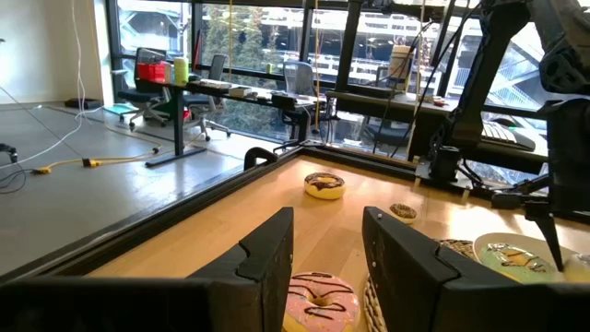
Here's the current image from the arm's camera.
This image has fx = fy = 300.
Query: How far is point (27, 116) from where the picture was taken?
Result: It's about 145.0 in away.
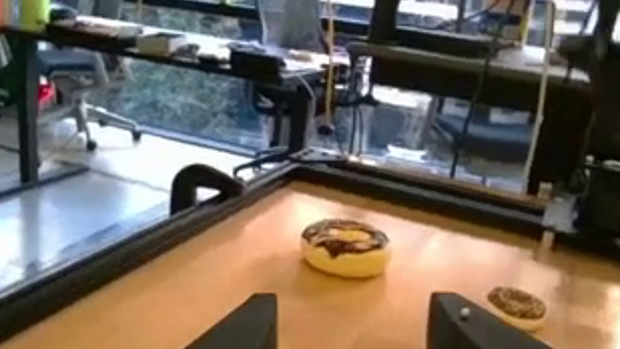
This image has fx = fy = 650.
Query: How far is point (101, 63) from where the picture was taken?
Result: It's about 141.1 in away.
